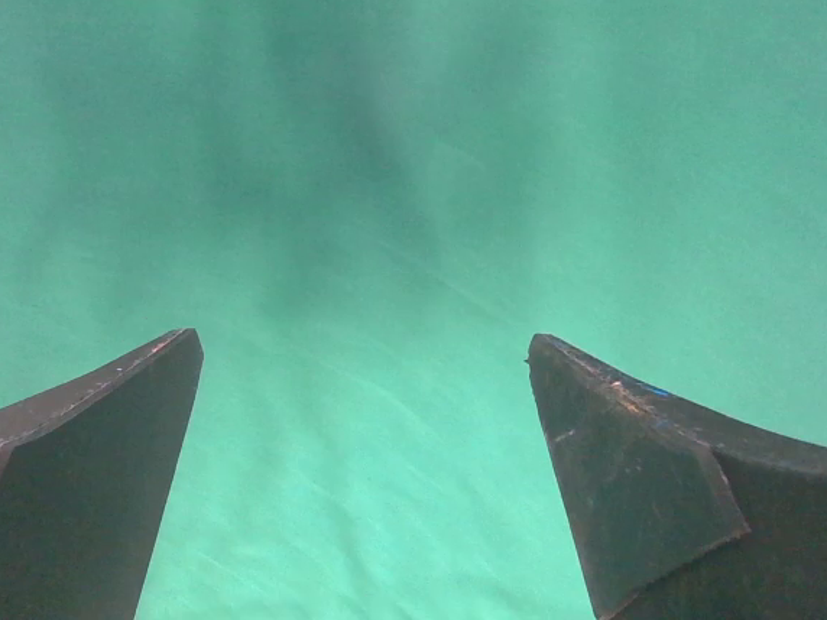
* **forward gap from fingertips along the tool axis to the green cloth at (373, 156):** 6.4 cm
